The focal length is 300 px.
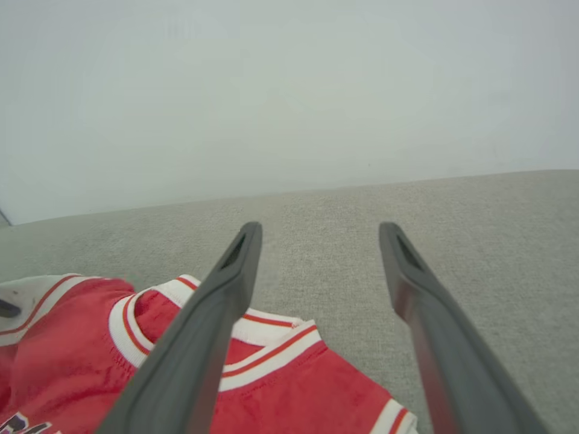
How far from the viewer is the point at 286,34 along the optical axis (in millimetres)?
480

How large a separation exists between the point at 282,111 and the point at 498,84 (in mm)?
373

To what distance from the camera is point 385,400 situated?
0.514ft

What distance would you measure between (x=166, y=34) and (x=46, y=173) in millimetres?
466

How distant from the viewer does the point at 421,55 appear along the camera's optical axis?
0.456 meters

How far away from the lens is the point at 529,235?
25.3 centimetres

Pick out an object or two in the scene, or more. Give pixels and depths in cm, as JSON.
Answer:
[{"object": "garment", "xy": [70, 355], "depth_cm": 20.1}, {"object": "pale wall", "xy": [293, 90], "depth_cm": 52.3}]

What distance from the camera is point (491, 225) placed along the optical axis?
0.276 metres

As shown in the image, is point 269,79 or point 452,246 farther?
point 269,79

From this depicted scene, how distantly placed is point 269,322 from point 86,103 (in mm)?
633

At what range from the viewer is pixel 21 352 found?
205 mm

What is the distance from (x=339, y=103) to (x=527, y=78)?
0.314 metres

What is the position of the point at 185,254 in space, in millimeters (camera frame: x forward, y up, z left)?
(336, -41, 114)

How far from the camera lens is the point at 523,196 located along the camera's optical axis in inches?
12.28

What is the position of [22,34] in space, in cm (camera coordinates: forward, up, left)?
(56.1, 34.3, 50.2)

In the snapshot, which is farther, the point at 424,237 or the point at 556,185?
the point at 556,185

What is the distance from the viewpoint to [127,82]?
0.574m

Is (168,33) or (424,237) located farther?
(168,33)
